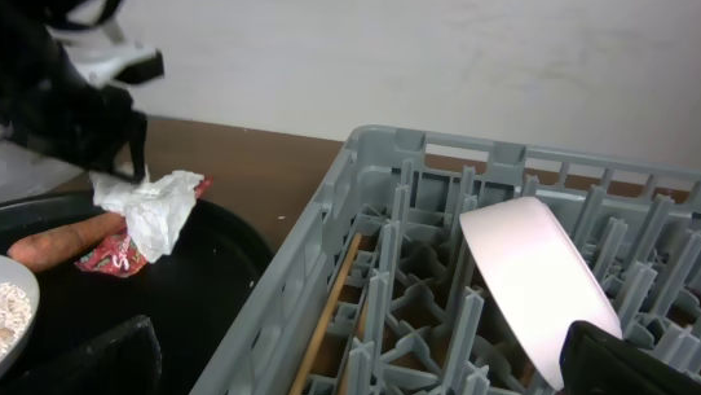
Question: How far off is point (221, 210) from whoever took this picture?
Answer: Approx. 16.6 inches.

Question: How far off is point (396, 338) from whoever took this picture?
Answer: Approx. 11.8 inches.

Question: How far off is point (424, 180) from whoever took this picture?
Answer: Approx. 17.2 inches.

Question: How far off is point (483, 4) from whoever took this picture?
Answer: Approx. 20.5 inches.

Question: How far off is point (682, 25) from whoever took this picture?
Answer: Approx. 19.1 inches.

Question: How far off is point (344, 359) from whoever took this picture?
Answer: Approx. 11.2 inches.

